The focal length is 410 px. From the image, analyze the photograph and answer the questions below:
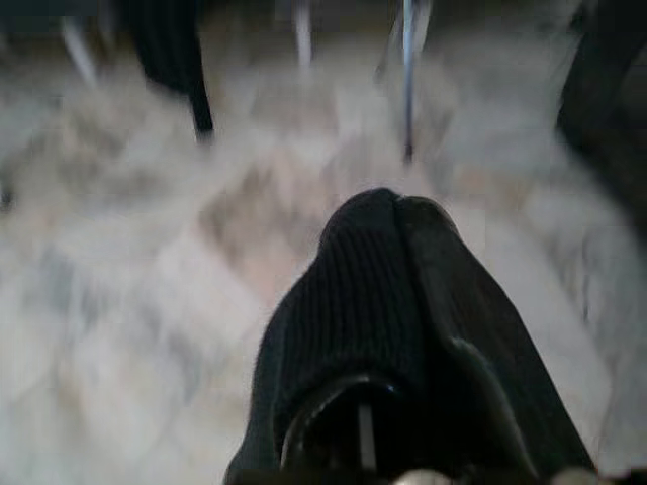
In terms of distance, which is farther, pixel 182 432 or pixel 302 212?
pixel 302 212

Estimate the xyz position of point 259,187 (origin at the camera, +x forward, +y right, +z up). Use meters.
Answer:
(1.031, -0.162, 0.125)

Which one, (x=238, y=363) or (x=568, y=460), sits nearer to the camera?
(x=568, y=460)

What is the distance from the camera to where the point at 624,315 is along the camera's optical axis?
2.689 feet

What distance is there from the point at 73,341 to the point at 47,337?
0.056 meters

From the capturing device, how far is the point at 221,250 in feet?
3.026

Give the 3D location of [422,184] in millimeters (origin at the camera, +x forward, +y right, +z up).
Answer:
(1017, 244, 131)

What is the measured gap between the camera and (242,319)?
2.708 ft

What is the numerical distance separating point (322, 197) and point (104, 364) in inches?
22.98

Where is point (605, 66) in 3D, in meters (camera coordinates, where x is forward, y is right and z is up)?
(0.877, 0.603, 0.367)

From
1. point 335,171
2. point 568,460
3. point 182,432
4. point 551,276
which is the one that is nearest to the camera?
point 568,460

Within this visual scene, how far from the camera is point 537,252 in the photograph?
896mm

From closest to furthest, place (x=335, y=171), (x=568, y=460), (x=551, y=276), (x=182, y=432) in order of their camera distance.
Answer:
(x=568, y=460) < (x=182, y=432) < (x=551, y=276) < (x=335, y=171)

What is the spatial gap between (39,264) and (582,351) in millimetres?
1153

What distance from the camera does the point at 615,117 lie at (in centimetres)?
85.6

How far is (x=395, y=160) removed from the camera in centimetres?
107.4

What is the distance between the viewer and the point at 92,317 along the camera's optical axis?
2.753 feet

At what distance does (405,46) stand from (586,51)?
408mm

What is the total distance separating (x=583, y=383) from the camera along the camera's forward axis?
0.760 meters

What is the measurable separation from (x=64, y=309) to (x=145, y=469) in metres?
0.380

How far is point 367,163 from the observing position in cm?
106.9

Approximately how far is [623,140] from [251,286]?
0.827 metres
